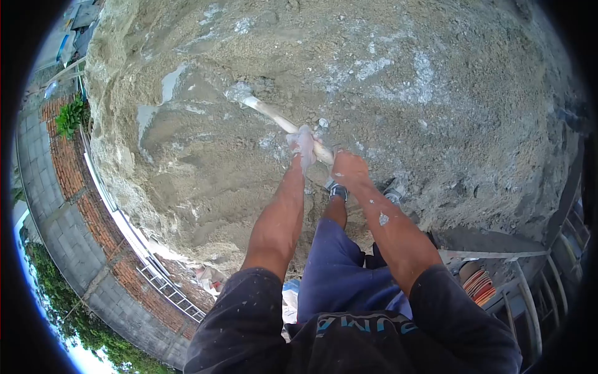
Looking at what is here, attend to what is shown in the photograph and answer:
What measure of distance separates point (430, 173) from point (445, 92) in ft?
1.11

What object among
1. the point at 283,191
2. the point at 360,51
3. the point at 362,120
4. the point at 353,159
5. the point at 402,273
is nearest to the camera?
the point at 402,273

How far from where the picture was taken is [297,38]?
21.93 inches

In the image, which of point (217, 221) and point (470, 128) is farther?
point (217, 221)

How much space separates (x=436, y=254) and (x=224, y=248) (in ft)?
2.88

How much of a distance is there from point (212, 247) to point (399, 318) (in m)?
0.83

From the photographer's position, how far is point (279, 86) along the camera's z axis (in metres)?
0.71

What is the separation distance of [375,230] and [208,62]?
757 millimetres

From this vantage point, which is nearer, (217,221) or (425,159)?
(425,159)

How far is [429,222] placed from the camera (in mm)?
900

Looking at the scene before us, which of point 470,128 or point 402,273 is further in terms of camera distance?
point 470,128

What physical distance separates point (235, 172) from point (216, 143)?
0.608 feet

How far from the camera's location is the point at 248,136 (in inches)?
34.70

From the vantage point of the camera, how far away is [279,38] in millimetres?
546

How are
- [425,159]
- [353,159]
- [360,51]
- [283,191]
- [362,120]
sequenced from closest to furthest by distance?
[283,191] → [353,159] → [360,51] → [425,159] → [362,120]

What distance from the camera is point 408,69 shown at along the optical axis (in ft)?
1.81

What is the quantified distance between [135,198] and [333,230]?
39.24 inches

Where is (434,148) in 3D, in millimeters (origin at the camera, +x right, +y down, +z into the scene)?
(503, -128, 605)

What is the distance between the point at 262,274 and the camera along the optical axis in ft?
0.79

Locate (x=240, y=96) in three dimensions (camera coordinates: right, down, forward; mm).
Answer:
(-233, -313, 630)

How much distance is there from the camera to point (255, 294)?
8.32 inches

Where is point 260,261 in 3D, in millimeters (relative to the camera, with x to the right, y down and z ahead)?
(-65, 119, 267)

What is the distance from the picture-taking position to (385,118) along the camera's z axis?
0.69 meters
